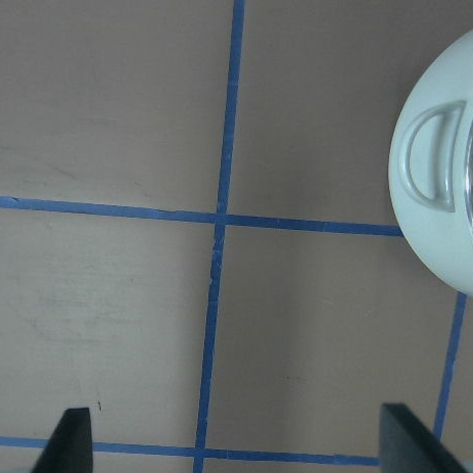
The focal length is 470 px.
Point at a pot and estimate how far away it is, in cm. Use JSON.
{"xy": [454, 155], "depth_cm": 30.8}
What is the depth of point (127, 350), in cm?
45.6
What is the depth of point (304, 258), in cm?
44.5
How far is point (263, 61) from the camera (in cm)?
41.5
